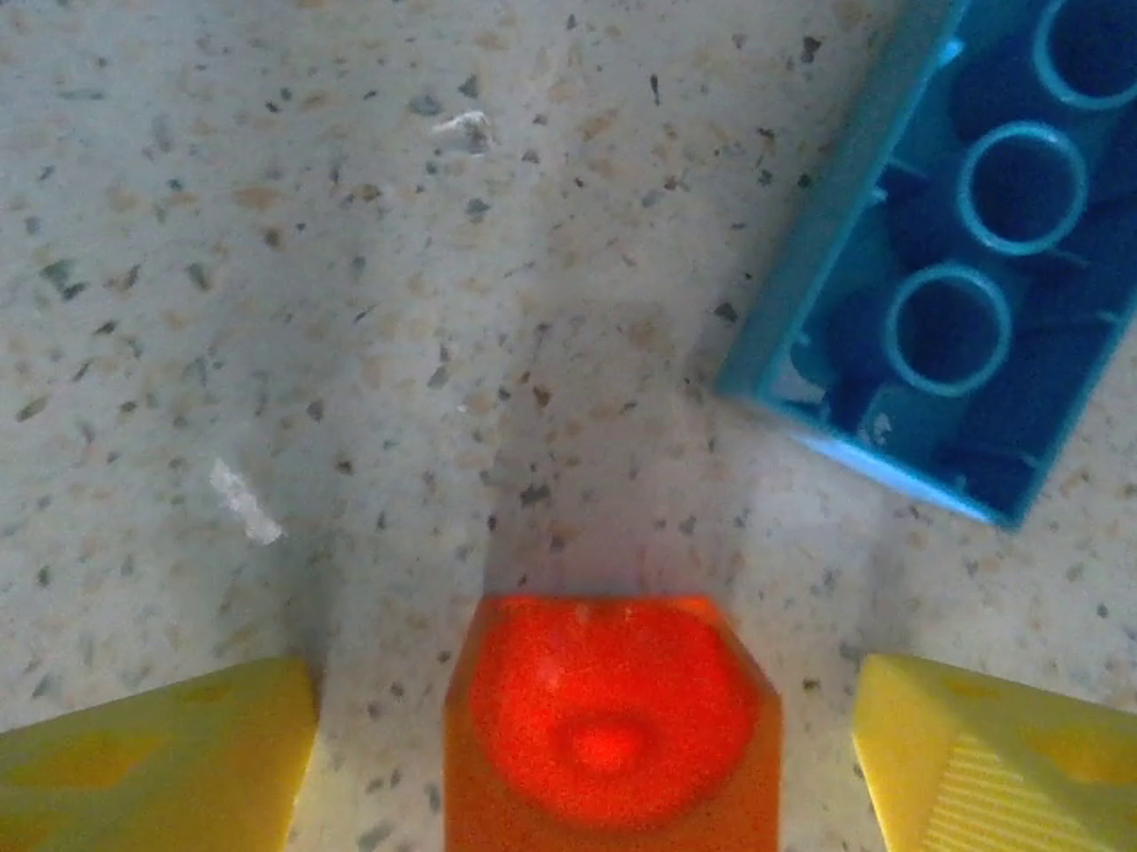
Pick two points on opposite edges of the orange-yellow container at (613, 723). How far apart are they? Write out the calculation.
Physical size ≈ 3.4 cm
Edge pixels: (446, 724), (780, 724)
Size in pixels = 780 − 446 = 334 px
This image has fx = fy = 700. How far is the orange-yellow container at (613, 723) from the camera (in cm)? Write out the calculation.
Depth = focal length × physical size ÷ size in pixels = 700 × 3.4 ÷ 334 = 7.1 cm
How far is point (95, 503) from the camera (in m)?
0.091
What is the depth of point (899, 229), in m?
0.081
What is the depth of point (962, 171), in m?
0.069
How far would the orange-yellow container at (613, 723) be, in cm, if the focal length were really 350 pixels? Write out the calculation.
Depth = focal length × physical size ÷ size in pixels = 350 × 3.4 ÷ 334 = 3.6 cm
